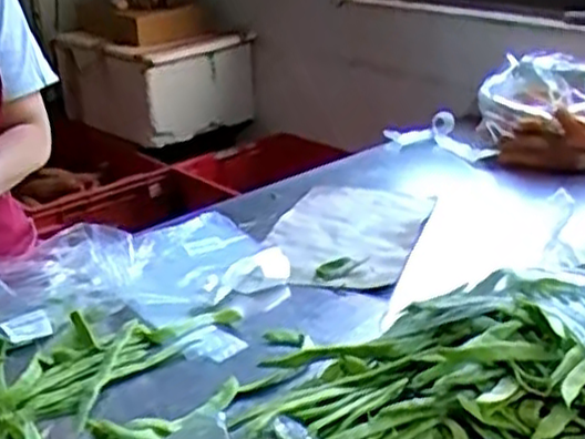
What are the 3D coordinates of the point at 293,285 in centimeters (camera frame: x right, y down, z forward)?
(0.1, 9.6, 119.4)

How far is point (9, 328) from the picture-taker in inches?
41.19

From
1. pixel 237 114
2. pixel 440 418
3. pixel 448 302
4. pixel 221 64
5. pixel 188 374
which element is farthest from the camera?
pixel 237 114

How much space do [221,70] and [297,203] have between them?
44.77 inches

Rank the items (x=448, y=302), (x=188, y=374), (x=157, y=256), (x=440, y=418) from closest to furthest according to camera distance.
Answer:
(x=440, y=418) → (x=448, y=302) → (x=188, y=374) → (x=157, y=256)

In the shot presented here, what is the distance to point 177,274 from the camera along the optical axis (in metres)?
1.23

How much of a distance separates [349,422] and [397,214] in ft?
1.89

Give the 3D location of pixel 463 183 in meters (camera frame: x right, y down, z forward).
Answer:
(0.318, -0.067, 1.522)

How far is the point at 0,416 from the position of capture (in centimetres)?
89.8

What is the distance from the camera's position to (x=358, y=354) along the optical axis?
2.989ft

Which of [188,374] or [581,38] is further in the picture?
[581,38]

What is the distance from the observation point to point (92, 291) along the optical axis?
109.4cm

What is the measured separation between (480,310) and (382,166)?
74.2 cm

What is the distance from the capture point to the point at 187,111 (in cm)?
230.8

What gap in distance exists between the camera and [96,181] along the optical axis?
2369mm

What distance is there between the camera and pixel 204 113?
2.33 m

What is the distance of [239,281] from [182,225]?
21.6 cm

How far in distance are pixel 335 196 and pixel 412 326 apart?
1.871 feet

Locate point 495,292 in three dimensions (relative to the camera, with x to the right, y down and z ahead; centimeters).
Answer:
(22.2, 7.9, 89.3)

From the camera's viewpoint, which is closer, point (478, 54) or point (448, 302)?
point (448, 302)

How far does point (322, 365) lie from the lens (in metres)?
0.91

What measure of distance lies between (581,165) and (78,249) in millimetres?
944

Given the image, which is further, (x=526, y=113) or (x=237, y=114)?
(x=237, y=114)
